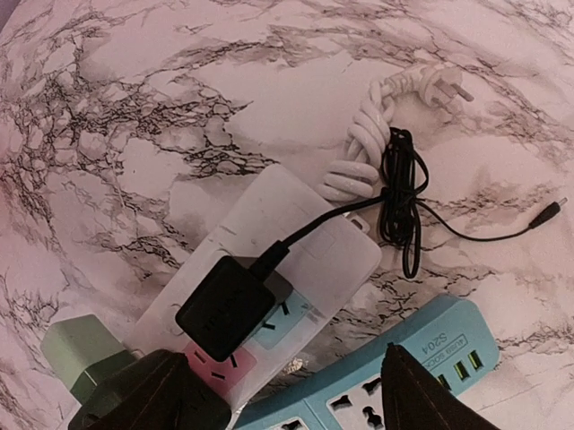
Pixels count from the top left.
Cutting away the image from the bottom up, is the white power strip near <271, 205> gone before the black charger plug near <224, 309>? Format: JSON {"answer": "no"}
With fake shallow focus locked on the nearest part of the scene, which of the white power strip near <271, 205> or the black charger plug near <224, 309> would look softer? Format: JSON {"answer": "the white power strip"}
